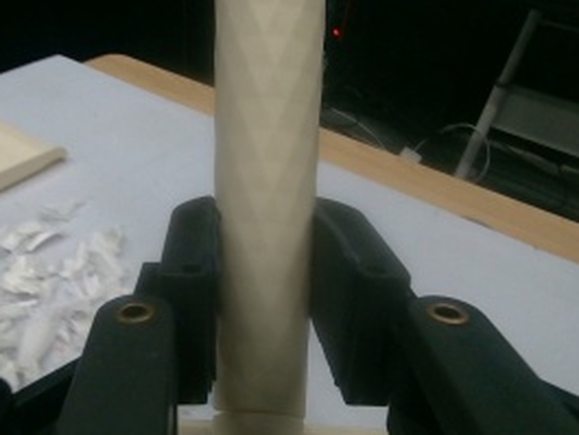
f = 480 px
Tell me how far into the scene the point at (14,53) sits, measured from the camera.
95.0 centimeters
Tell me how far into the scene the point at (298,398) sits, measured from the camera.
9.9 centimeters
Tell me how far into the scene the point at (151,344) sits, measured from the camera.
6.3 centimeters
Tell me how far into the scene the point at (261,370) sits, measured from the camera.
9.5 centimeters
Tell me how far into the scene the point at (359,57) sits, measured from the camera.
192.5 centimeters
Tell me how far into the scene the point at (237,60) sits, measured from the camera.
8.9 centimeters
